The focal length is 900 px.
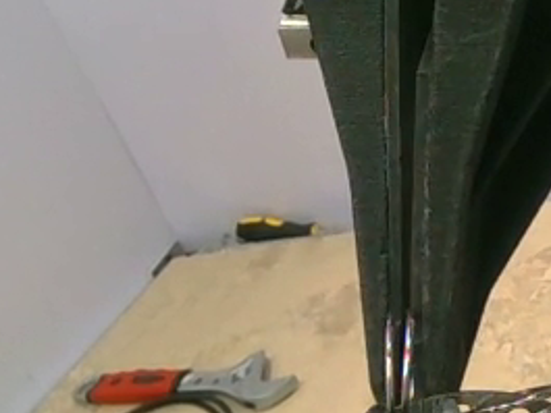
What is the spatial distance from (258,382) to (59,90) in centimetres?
45.6

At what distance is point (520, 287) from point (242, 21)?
0.413m

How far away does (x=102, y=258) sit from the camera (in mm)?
1064

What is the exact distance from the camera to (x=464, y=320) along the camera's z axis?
148 mm

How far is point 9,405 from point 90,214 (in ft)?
0.762

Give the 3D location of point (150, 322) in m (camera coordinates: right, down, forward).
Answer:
(-0.124, 0.123, 0.972)

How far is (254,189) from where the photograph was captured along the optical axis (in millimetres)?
1075

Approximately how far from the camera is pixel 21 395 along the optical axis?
3.101 ft

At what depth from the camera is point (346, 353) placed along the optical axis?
0.758 metres

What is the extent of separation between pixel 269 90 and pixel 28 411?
0.409m

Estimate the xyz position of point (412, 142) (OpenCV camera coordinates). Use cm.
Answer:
(2.3, -1.0, 14.5)

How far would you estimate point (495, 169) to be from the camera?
0.506ft

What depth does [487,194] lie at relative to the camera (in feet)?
0.500

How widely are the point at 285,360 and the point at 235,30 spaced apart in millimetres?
362

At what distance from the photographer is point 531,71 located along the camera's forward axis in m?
0.160

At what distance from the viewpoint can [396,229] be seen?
0.144 metres

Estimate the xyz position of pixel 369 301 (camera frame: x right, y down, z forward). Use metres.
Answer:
(0.016, 0.016, 0.150)
